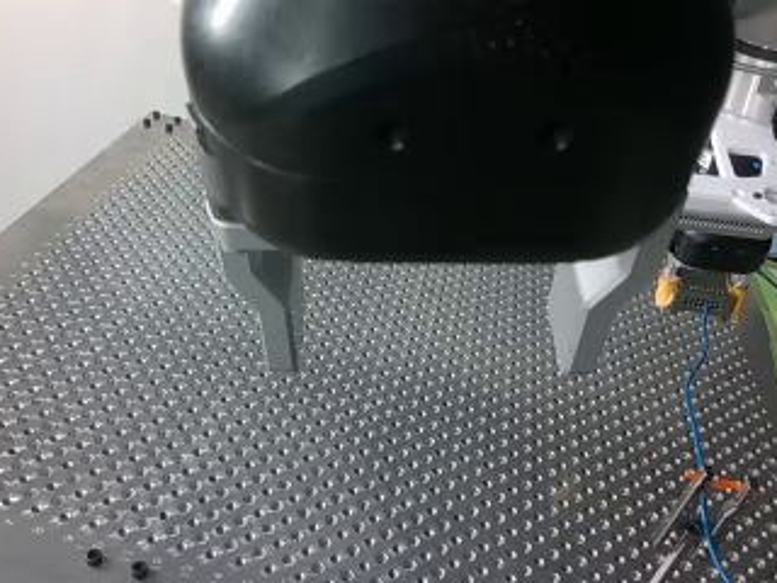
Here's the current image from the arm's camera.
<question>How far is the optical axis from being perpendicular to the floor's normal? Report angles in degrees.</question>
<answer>34</answer>
